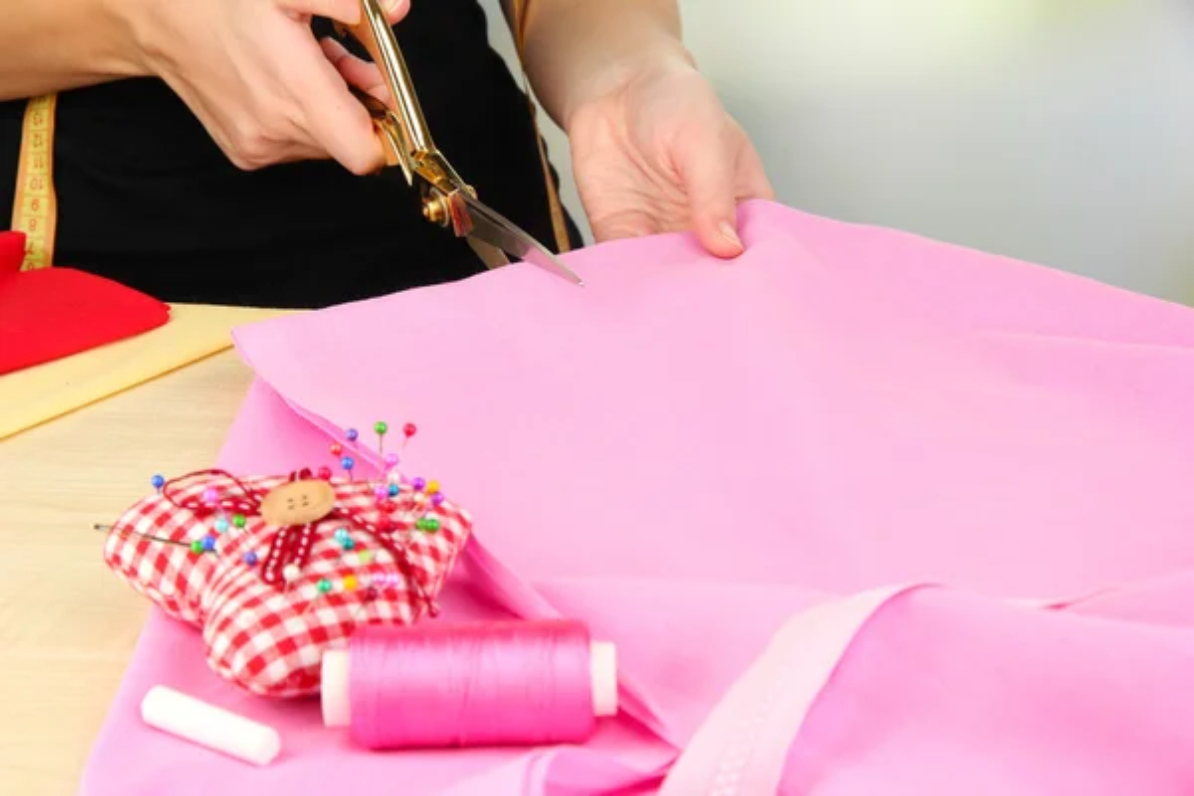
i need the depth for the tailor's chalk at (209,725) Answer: Approx. 609 mm.
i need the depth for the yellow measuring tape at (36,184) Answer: Approx. 1085 mm.
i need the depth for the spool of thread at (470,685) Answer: Approx. 603 mm.
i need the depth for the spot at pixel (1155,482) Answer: Approx. 753 mm.
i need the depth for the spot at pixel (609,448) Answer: Approx. 778 mm.
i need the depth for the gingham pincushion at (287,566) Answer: Approx. 631 mm.
